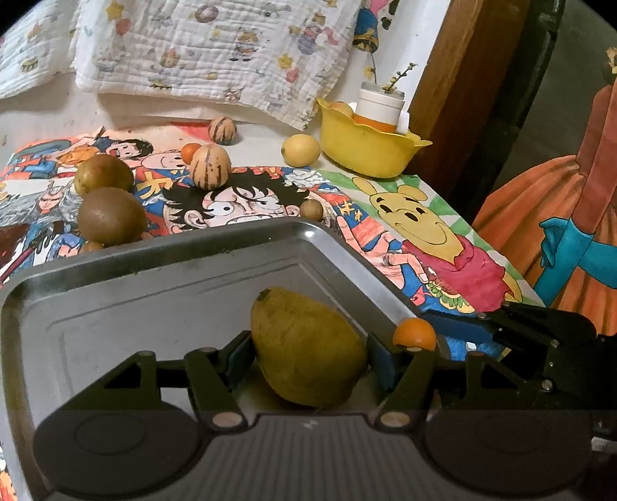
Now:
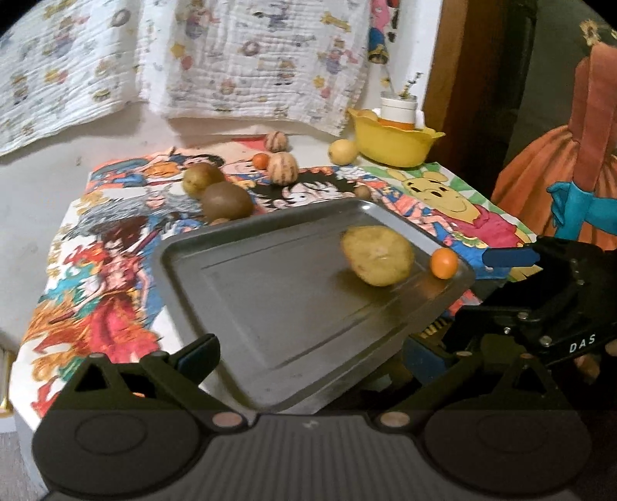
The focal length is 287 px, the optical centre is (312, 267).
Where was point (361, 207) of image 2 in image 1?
[303, 233]
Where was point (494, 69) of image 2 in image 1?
[499, 80]
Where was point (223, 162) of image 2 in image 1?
[151, 150]
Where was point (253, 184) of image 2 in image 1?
[170, 184]
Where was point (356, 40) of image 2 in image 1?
[341, 18]
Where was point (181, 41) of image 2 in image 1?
[120, 0]
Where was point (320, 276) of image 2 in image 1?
hidden
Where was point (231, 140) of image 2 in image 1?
[170, 123]
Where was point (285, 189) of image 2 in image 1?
[209, 195]
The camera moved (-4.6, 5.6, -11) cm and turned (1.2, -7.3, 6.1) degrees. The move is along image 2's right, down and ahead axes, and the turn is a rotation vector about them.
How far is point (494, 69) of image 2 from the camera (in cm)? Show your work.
Same point in image 1: (499, 80)
Lens distortion: too large to triangulate
Depth by eye ≈ 53.1 cm
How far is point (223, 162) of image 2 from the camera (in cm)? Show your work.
Same point in image 1: (151, 150)
Lens distortion: too large to triangulate
Depth by eye ≈ 49.9 cm
